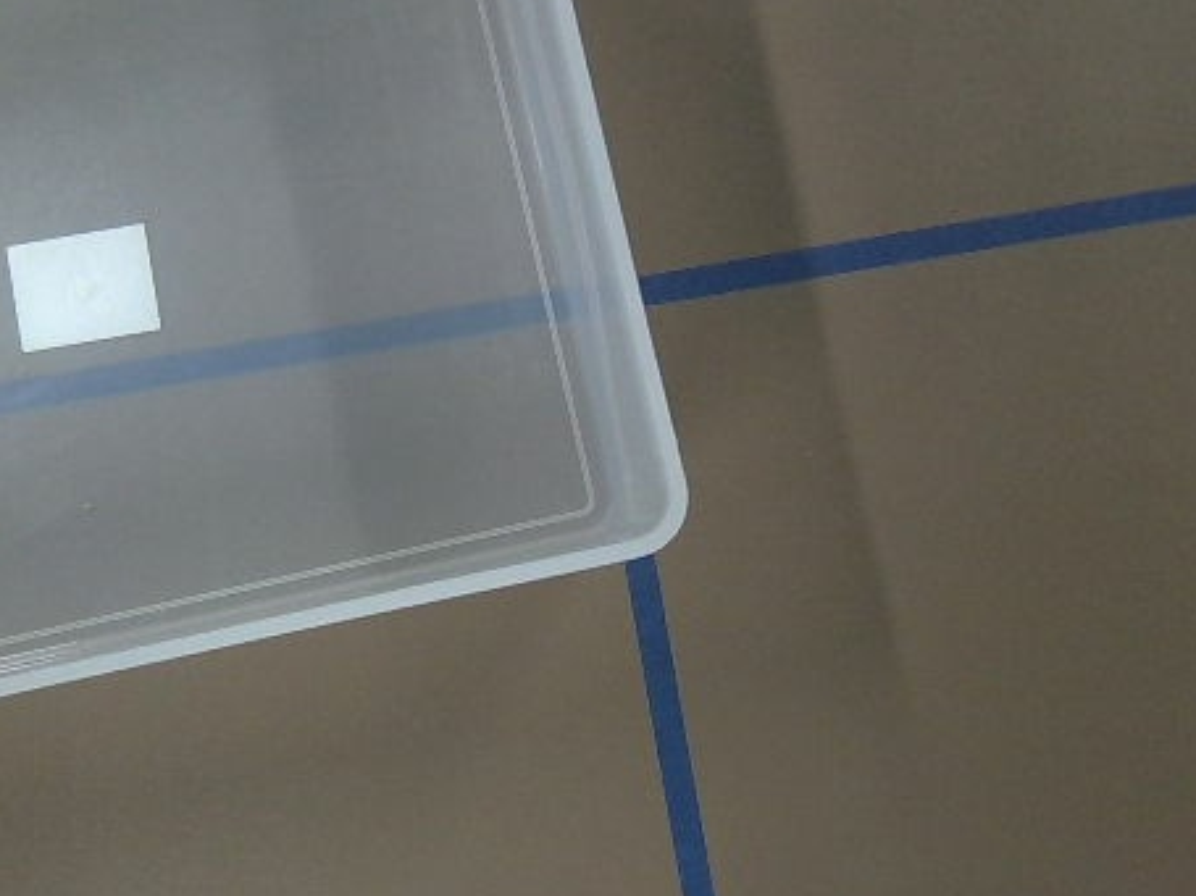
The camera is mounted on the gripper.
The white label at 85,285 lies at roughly 15 inches from the camera.
